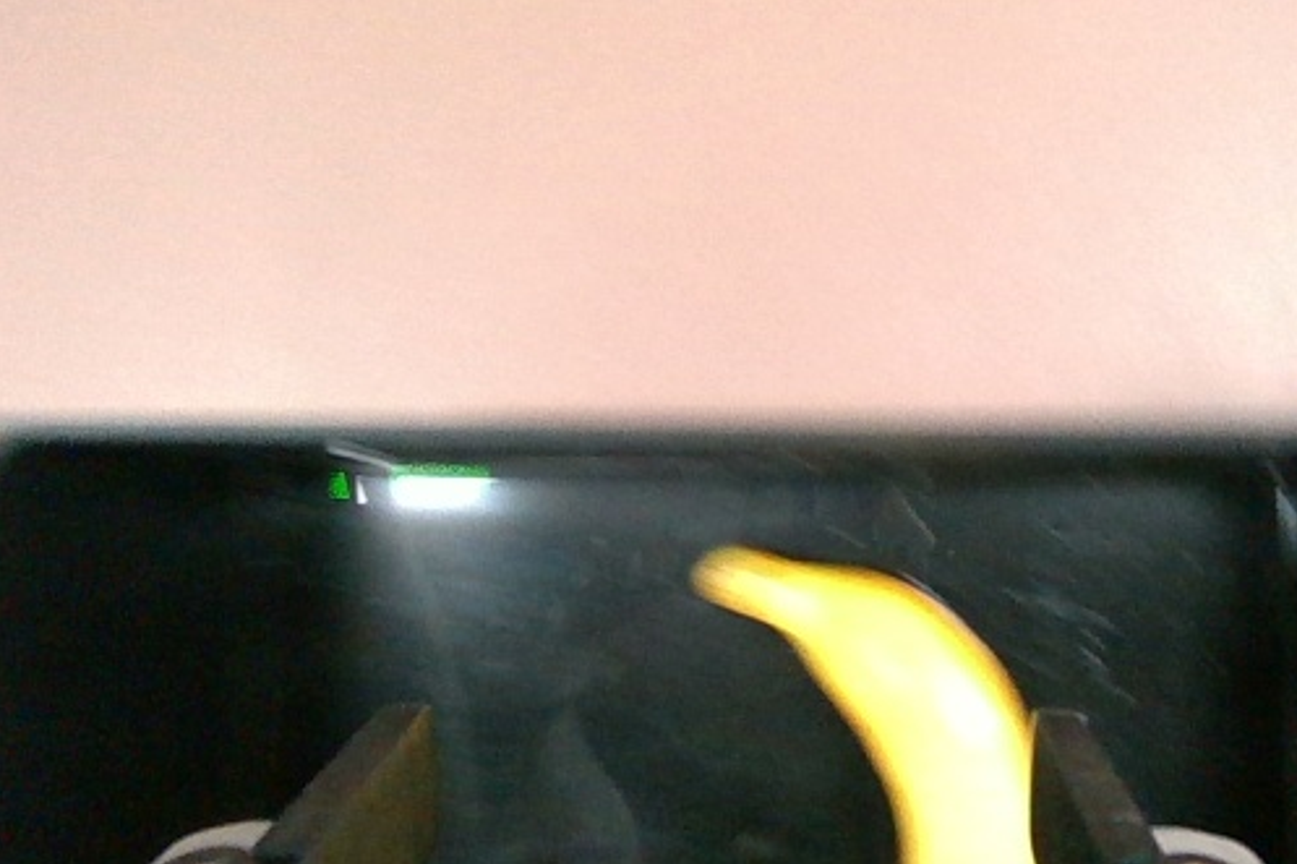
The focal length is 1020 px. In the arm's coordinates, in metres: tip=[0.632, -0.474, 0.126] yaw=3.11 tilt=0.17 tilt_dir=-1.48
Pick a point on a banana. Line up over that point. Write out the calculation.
Banana: at (935, 711)
Going straight down, the gripper lands at: (771, 640)
Gap right in the picture ≈ 0.043 m
Gap up in the picture ≈ -0.014 m
Picture right, in the arm's axes = (cos(yaw), sin(yaw)) = (cos(3.11), sin(3.11)) = (-1.000, 0.032)
Picture up, in the arm's axes = (-sin(yaw), cos(yaw)) = (-0.032, -1.000)
Move = gap right · picture right + gap up · picture up = 0.043 · (-1.000, 0.032) + (-0.014) · (-0.032, -1.000) = (-0.043, 0.015) m
New position = tip + move = (0.632, -0.474) + (-0.043, 0.015) = (0.589, -0.459) m
Length of the move = √((-0.043)² + 0.015²) = 0.046 m
Already lined up (within 0.02 m)? 0.046 ≥ 0.02, so no
